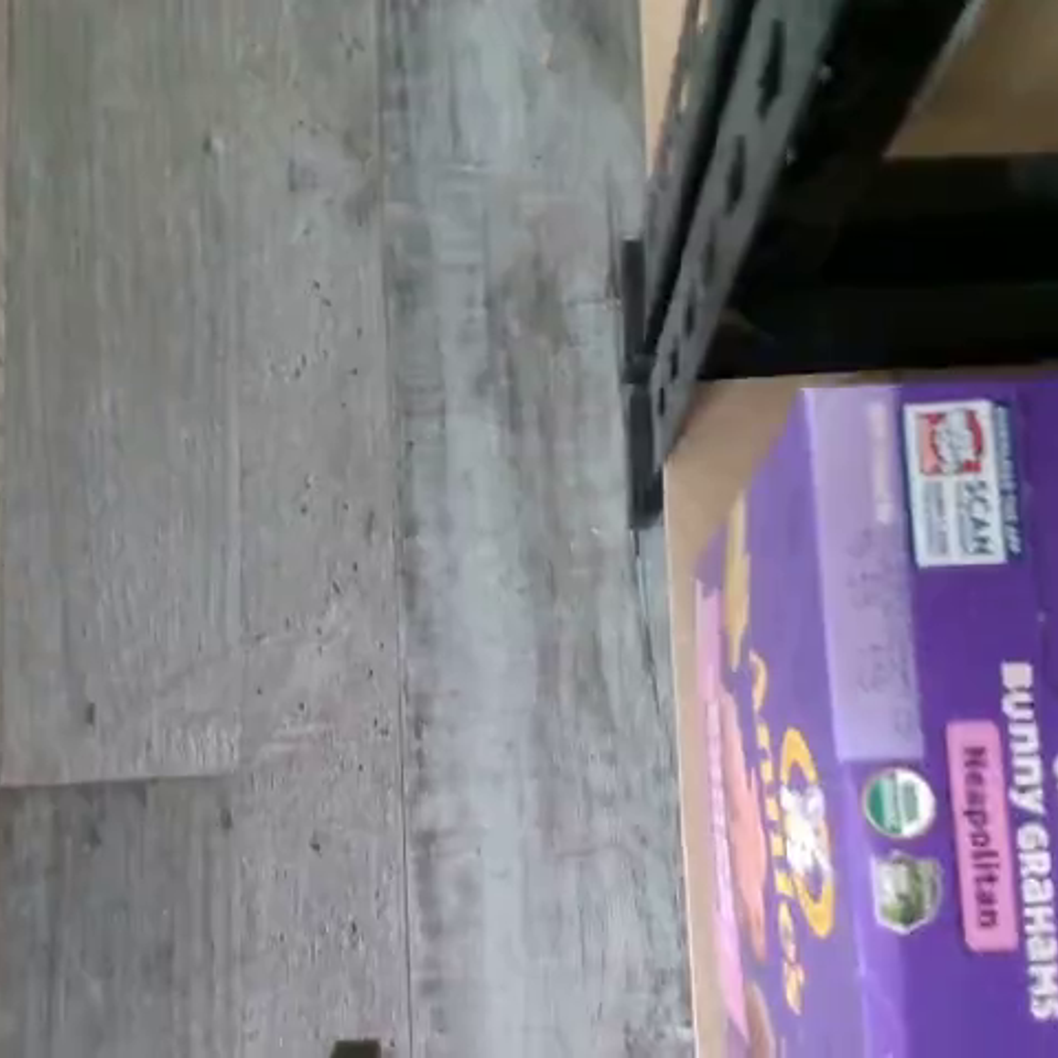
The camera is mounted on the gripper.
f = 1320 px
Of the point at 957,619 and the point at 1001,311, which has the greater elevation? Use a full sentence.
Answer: The one that's higher is the point at 957,619.
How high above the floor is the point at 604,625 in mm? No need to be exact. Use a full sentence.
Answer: Measured up from the floor, the point at 604,625 is at 0 mm.
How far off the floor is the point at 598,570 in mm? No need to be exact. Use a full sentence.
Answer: Measured up from the floor, the point at 598,570 is at 0 mm.
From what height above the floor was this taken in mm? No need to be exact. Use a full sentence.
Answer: The camera is 472 mm above the floor.
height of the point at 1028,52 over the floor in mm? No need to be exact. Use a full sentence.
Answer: Measured up from the floor, the point at 1028,52 is at 74 mm.
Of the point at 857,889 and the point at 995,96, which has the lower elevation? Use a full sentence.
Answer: Of the point at 857,889 and the point at 995,96, the point at 995,96 is lower.
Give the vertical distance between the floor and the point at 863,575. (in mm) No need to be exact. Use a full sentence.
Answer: Relative to the floor, the height of the point at 863,575 is 275 mm.
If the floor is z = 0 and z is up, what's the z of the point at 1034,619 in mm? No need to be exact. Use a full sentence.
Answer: The point at 1034,619 is 277 mm above the floor.
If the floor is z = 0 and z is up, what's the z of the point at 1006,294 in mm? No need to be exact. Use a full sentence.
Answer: Measured up from the floor, the point at 1006,294 is at 132 mm.
